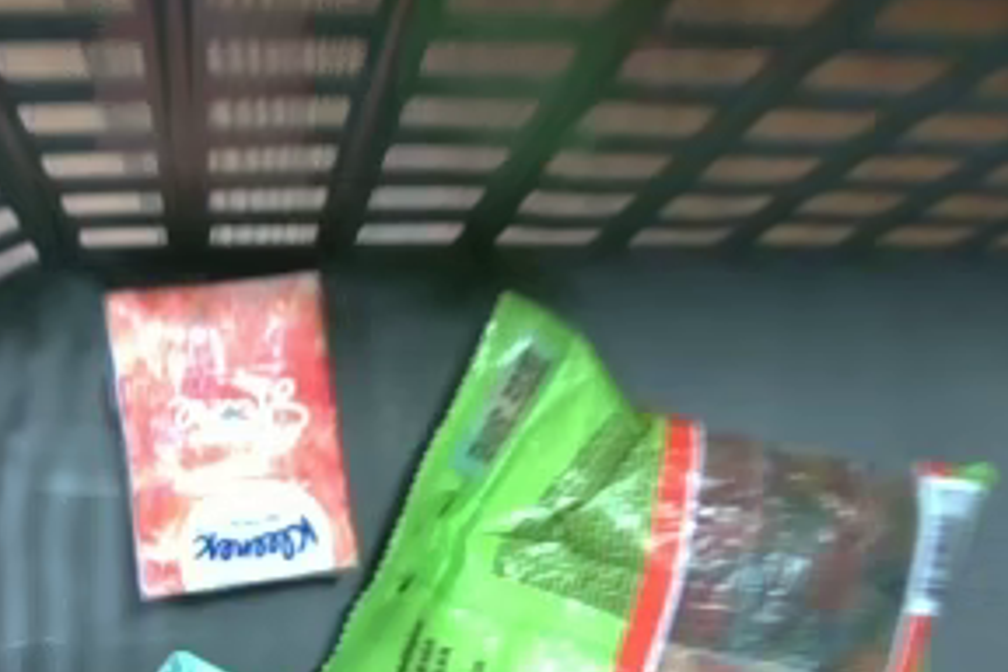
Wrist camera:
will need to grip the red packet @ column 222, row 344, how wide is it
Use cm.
5 cm
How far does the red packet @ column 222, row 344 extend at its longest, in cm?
7 cm
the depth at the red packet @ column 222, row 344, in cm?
27 cm
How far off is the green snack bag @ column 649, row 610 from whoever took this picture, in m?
0.29 m
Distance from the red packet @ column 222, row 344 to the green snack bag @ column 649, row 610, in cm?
13 cm
